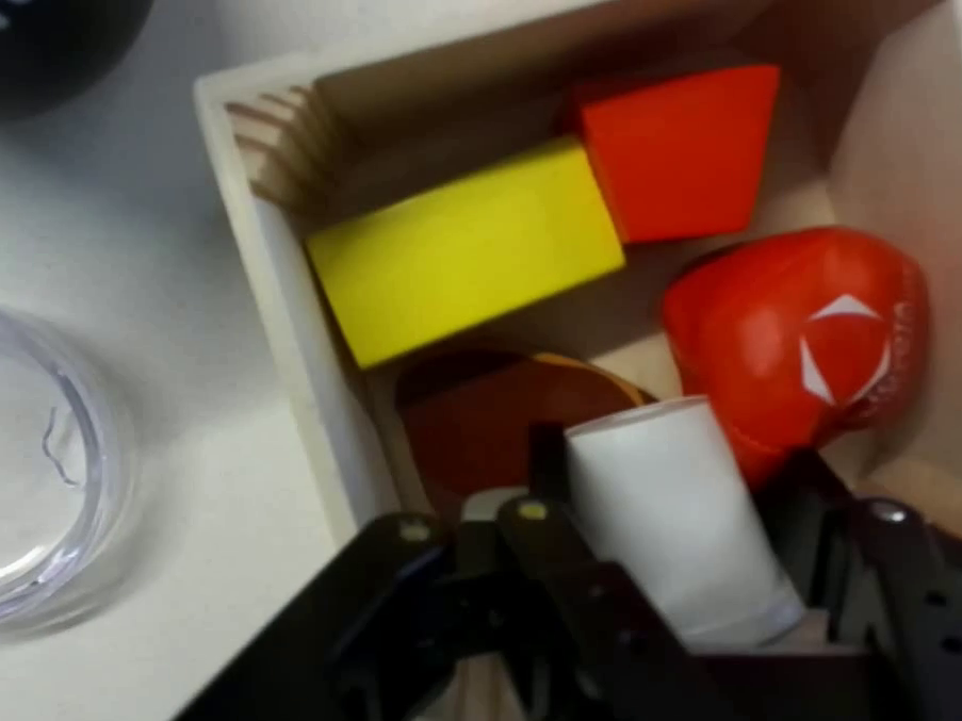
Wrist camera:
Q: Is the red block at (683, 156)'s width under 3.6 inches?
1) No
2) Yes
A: 2
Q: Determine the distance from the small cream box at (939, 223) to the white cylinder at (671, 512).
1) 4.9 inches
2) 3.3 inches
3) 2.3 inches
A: 2
